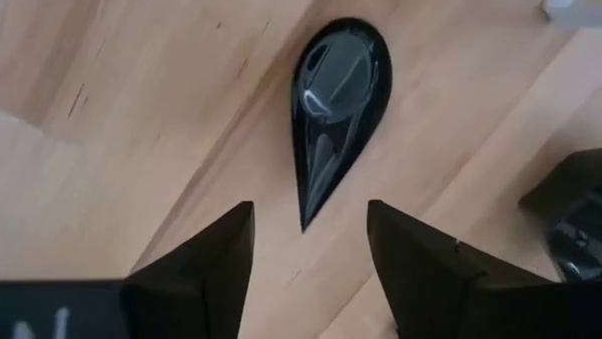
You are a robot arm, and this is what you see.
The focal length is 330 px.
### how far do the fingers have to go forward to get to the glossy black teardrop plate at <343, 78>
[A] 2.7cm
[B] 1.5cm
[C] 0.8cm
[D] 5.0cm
D

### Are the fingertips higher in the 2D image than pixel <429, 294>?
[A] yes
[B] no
A

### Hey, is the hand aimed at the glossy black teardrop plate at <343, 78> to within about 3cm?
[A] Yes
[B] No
B

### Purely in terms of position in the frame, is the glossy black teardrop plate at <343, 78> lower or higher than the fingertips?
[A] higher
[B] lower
A

